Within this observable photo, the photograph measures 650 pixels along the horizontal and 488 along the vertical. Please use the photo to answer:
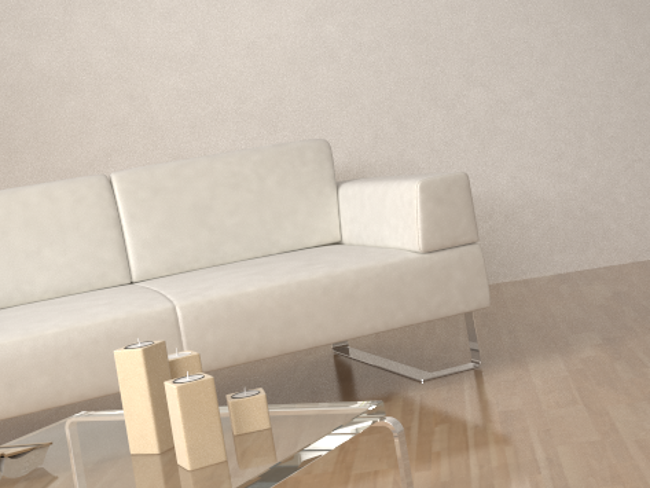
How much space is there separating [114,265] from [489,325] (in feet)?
4.40

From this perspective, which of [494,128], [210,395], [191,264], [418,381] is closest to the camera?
[210,395]

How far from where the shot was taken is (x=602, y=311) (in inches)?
162

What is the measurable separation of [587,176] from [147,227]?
2161mm

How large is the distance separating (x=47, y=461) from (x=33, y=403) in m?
0.84

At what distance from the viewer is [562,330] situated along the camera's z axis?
12.8 ft

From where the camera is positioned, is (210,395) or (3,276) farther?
(3,276)

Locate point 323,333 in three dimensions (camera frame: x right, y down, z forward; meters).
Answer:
(0.00, 0.23, 3.24)

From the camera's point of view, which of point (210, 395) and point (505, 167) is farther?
point (505, 167)

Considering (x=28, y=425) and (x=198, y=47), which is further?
(x=198, y=47)

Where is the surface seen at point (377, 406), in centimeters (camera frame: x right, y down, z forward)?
(9, 29, 219)

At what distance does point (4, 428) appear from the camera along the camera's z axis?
387cm

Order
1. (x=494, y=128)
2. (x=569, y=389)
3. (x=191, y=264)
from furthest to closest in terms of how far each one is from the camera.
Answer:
(x=494, y=128) → (x=191, y=264) → (x=569, y=389)

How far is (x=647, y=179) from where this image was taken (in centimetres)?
505

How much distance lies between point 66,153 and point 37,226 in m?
1.73

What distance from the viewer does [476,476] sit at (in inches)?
99.4

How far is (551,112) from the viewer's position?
16.6 feet

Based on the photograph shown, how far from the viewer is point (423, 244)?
3.34 metres

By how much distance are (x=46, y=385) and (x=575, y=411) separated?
1.28m

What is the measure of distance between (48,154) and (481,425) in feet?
9.78

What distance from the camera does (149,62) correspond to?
17.1 feet

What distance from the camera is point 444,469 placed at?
2611 mm

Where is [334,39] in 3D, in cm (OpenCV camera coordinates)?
(4, -88, 512)
